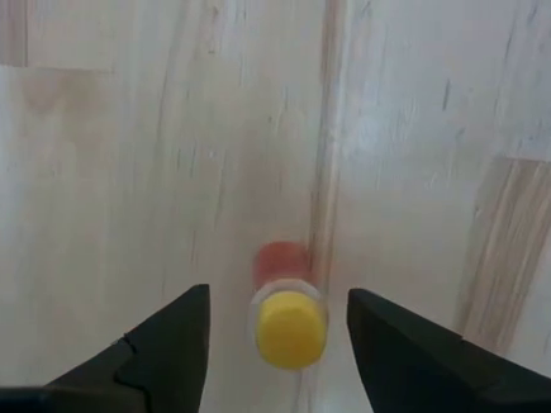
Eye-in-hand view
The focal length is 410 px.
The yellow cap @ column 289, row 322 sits 0.020 m from the gripper's fingertips.
